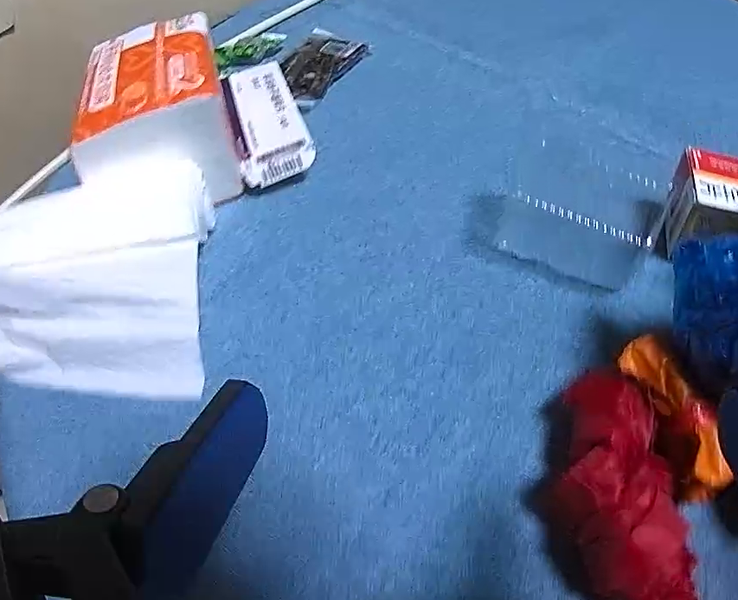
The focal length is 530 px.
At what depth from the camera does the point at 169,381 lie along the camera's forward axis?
0.769 ft

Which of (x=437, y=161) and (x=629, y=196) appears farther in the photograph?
(x=437, y=161)

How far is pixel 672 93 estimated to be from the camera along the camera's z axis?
345 mm

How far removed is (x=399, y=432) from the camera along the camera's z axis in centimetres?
21.5

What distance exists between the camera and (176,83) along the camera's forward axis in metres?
0.257

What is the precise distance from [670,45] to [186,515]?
1.683 feet

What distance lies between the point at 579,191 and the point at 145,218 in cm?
23.9

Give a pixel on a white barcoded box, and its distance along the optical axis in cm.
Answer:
(272, 125), 31.6 cm

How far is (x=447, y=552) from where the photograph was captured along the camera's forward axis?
0.183 metres

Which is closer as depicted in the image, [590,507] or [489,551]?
[590,507]

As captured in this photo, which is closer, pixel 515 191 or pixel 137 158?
pixel 137 158

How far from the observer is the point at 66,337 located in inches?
9.20

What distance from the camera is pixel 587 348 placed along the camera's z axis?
0.745ft

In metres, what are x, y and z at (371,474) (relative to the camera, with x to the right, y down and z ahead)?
(-0.001, 0.070, 0.205)

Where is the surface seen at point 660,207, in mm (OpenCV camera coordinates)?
(169, -52, 273)

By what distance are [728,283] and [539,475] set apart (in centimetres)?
10.3

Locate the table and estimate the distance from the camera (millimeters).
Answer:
(402, 332), 243 millimeters

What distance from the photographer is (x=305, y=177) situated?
31.2 cm

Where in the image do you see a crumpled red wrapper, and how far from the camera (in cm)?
(619, 514), 15.0 cm

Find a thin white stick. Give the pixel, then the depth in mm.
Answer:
(307,3), 465 mm

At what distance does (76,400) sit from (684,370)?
0.895 feet

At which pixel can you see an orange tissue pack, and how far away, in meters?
(151,90), 0.256 meters

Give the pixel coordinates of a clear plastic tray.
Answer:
(567, 220)
